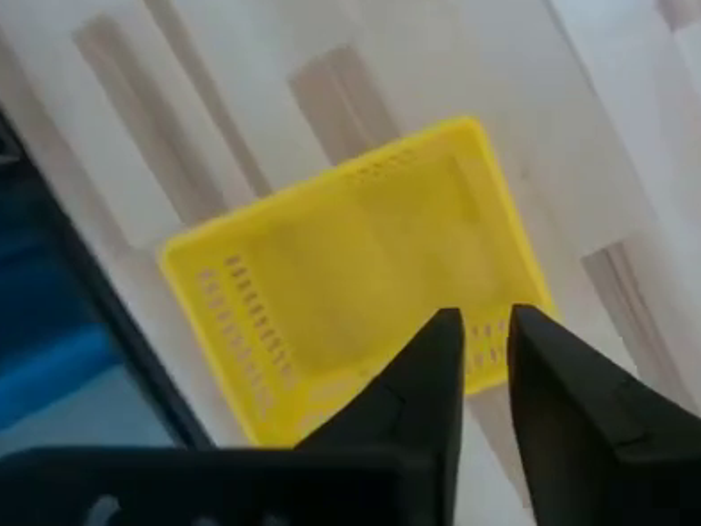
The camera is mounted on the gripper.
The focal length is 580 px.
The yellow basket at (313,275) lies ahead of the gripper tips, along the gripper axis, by nineteen centimetres.
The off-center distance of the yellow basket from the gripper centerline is eight centimetres left.
